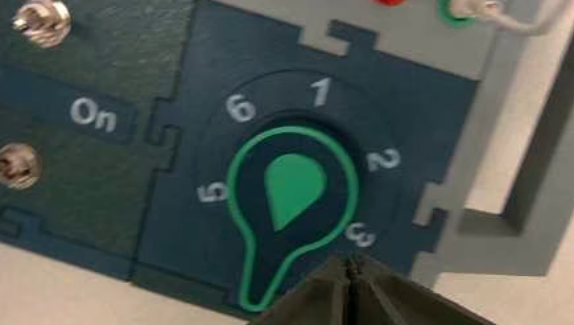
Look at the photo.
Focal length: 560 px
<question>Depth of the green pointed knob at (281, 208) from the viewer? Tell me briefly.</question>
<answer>Somewhere near 18.0 centimetres.</answer>
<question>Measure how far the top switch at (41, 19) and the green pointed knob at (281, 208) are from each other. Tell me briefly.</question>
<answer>10.5 centimetres or so.</answer>
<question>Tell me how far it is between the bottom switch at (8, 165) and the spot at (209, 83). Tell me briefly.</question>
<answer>Around 8.2 centimetres.</answer>
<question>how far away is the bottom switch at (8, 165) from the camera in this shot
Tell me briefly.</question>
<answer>Approximately 20.9 centimetres.</answer>
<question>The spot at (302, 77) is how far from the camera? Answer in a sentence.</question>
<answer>It's about 19.2 centimetres away.</answer>
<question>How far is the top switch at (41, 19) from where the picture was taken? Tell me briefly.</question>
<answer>19.6 centimetres from the camera.</answer>
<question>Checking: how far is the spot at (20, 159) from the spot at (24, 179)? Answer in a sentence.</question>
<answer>I'd say 0.8 centimetres.</answer>
